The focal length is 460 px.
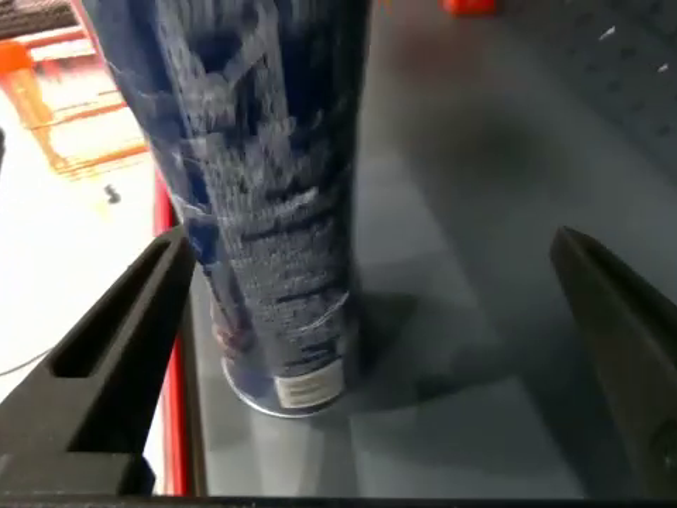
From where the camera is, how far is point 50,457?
0.205 feet

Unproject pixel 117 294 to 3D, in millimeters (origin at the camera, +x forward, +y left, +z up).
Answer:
(92, 44, -8)

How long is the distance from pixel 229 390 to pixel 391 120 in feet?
0.690

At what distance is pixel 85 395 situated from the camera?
0.072m

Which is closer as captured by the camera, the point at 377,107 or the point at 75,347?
the point at 75,347

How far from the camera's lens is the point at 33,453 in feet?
0.207

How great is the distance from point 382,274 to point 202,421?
112 mm

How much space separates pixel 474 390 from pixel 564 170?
164 millimetres

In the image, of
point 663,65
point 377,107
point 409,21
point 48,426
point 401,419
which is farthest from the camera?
point 409,21

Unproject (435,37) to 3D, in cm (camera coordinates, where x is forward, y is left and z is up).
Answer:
(40.1, -8.5, 18.9)

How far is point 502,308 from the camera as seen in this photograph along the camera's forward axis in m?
0.234

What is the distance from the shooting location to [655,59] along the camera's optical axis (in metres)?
0.261

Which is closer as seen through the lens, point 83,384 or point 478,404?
point 83,384

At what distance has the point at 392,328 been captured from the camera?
0.229 metres

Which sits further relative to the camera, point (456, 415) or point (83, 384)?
point (456, 415)

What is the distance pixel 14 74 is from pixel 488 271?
0.782m

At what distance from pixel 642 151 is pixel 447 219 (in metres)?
0.130

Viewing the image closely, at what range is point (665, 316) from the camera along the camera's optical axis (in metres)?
0.086

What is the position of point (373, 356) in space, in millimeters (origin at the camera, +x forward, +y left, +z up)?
(220, -17, -48)

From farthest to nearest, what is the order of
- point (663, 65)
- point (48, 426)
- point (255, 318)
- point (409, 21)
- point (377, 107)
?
point (409, 21), point (377, 107), point (663, 65), point (255, 318), point (48, 426)

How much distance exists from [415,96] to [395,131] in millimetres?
46

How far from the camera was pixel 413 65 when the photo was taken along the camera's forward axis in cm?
36.9

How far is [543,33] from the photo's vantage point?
348mm
